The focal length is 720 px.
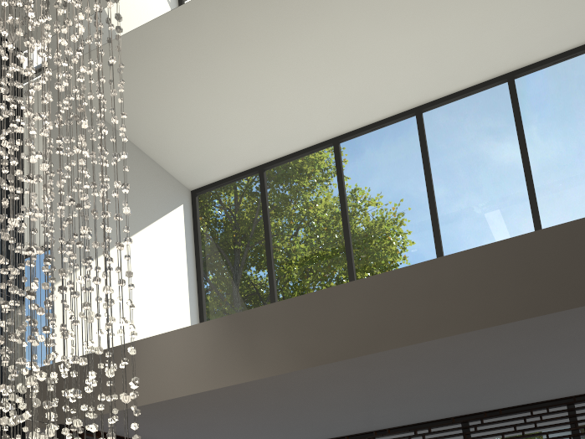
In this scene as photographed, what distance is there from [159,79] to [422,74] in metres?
2.41

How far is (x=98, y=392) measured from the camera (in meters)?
5.19

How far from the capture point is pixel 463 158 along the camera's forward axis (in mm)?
7336

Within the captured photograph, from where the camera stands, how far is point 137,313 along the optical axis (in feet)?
22.3

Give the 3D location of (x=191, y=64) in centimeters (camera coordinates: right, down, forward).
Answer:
(-89, -130, 686)

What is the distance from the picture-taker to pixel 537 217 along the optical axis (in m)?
6.76

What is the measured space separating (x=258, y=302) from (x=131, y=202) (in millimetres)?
1625

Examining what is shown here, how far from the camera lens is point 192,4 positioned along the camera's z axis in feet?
20.7

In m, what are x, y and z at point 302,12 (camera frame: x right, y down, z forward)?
(0.07, -1.60, 6.51)

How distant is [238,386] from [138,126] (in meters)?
3.57

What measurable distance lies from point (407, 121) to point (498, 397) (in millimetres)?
3118

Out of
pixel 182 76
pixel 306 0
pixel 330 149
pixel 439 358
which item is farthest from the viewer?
pixel 330 149

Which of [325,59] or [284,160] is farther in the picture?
[284,160]

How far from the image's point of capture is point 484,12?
6.78 metres

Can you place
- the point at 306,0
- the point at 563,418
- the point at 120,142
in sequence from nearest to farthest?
1. the point at 563,418
2. the point at 306,0
3. the point at 120,142

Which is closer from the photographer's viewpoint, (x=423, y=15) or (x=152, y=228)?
(x=423, y=15)

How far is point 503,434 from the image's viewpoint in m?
6.02

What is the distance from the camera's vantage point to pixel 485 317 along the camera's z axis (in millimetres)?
4216

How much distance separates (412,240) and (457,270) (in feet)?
9.20

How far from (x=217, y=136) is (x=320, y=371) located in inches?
147

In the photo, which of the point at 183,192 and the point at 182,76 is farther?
the point at 183,192

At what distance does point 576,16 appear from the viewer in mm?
6945

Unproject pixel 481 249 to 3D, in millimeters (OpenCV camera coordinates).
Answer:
(1102, 181, 4404)
